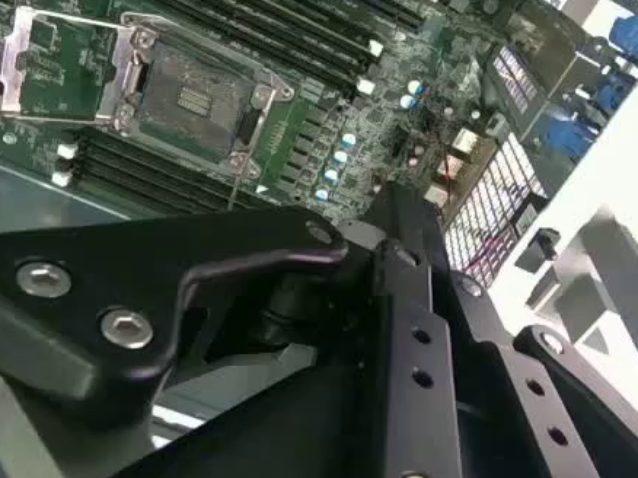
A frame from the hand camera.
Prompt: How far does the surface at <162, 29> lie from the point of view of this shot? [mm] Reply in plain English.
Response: It's about 329 mm away.

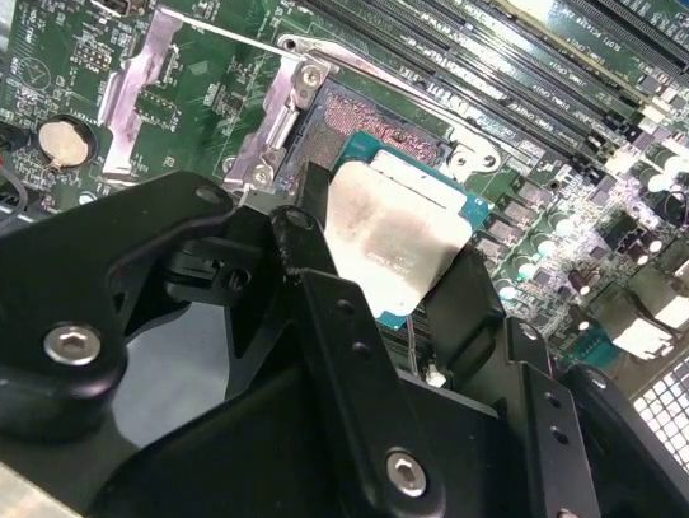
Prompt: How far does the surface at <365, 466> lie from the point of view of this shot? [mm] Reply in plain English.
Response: It's about 61 mm away.

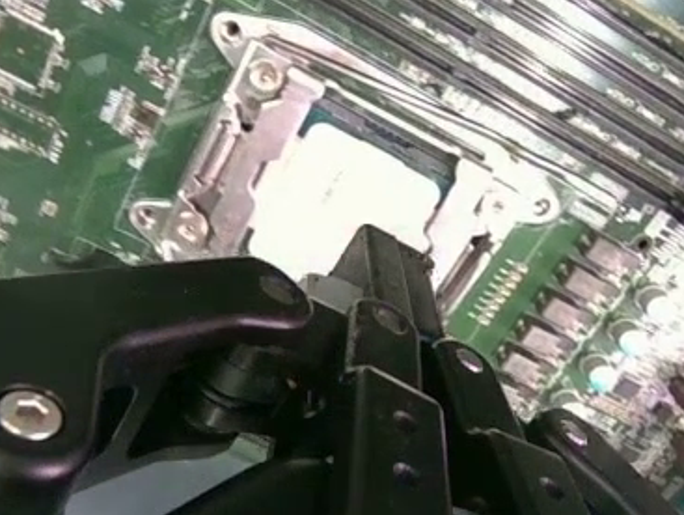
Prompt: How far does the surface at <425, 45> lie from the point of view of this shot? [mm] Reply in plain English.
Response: It's about 190 mm away.

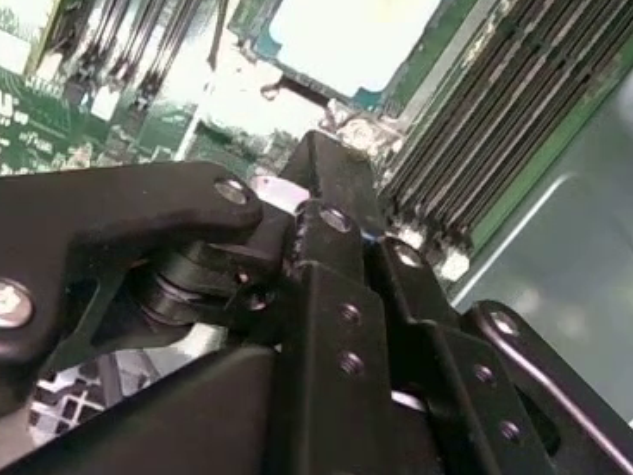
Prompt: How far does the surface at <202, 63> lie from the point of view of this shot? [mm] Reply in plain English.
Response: It's about 227 mm away.

